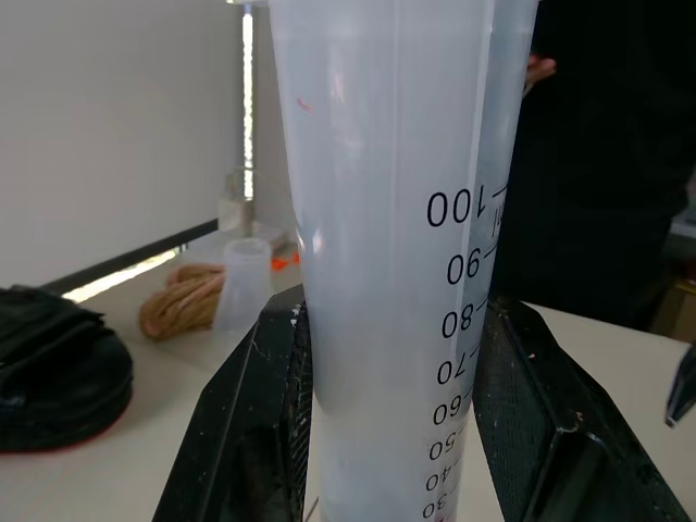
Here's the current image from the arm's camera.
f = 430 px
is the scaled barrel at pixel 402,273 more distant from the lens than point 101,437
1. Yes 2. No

2

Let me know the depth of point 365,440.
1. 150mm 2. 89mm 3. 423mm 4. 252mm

2

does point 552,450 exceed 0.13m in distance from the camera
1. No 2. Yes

1

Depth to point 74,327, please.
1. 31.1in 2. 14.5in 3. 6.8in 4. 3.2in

2

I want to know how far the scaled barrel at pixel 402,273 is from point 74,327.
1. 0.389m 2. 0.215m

1

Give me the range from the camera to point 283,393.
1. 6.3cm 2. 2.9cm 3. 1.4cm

1

